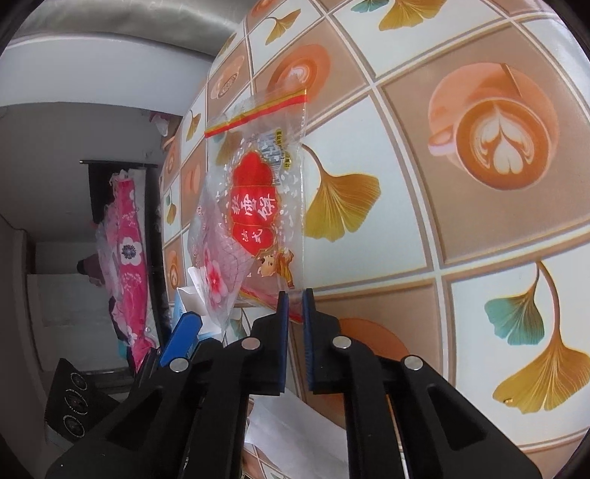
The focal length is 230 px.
[request] Between the spot at 154,109 and the spot at 386,300, what's the distance, in cm? Return JSON.
[reply] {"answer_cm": 98.8}
[request] Pick the nearer of the spot at 125,126 and the spot at 311,338. Return JSON.
[reply] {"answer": "spot at 311,338"}
[request] Compute the depth of the spot at 154,109 in camera coordinates. Measure in cm. Return JSON.
[reply] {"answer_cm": 68.4}
